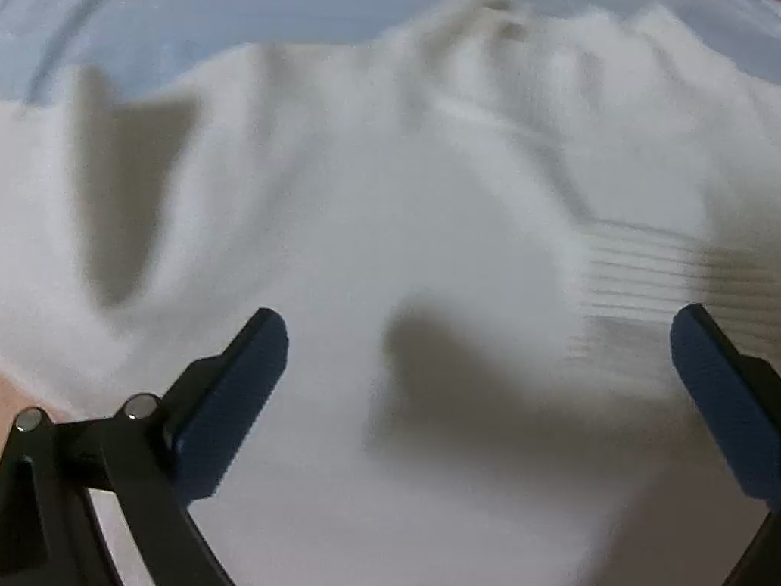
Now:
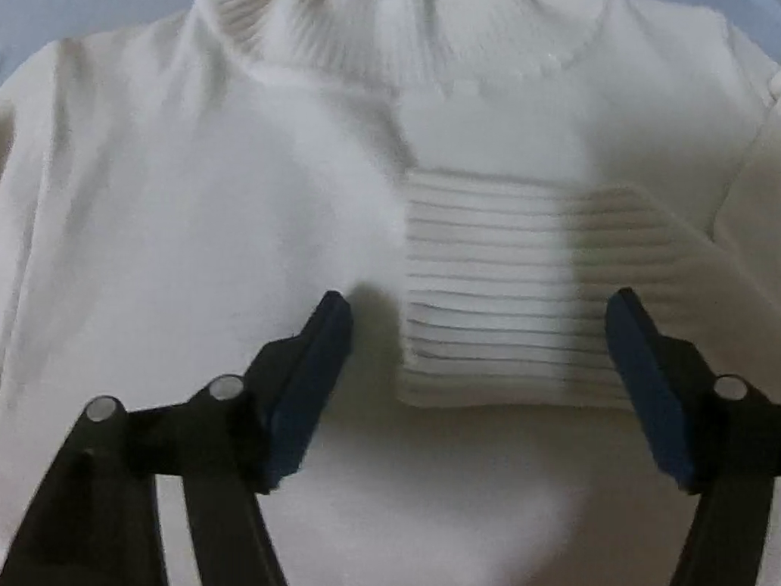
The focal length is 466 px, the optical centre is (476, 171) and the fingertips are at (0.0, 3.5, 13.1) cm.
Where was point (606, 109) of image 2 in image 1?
[723, 173]
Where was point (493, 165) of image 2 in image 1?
[632, 212]
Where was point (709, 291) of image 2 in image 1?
out of view
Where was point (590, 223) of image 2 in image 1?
[703, 273]
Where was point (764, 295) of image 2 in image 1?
out of view
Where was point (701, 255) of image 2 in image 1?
out of view
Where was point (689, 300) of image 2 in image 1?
[773, 339]
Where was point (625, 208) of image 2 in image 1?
[733, 265]
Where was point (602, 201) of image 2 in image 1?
[716, 257]
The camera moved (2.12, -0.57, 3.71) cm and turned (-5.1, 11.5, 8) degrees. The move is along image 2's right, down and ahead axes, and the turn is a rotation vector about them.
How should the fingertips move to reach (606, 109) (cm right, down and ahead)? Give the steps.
In image 1: (723, 173)
Lens distortion: too large to triangulate
Depth by eye ≈ 17.8 cm
Right of the camera ≈ 5.1 cm
Down from the camera ≈ -2.5 cm
Offset = (right, down, depth) − fingertips = (5.1, -2.5, 17.8) − (0.0, 3.5, 13.1) = (5.1, -6.0, 4.7) cm
Would the fingertips close on that exact spot? no
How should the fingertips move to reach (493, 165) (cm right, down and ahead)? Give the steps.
In image 1: (632, 212)
Lens distortion: too large to triangulate
Depth by eye ≈ 15.4 cm
Right of the camera = (x − centre x) × depth ÷ focal length = (493 − 476) × 15.4 ÷ 466 = 0.6 cm
Down from the camera = (y − centre y) × depth ÷ focal length = (165 − 171) × 15.4 ÷ 466 = -0.2 cm
Offset = (right, down, depth) − fingertips = (0.6, -0.2, 15.4) − (0.0, 3.5, 13.1) = (0.6, -3.7, 2.3) cm
Would the fingertips close on that exact spot? no
